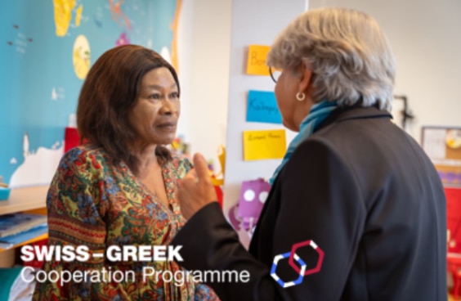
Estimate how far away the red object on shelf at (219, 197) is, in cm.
223.2
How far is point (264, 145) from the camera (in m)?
1.81
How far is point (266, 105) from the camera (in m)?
1.79
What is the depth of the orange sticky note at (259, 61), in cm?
178.2
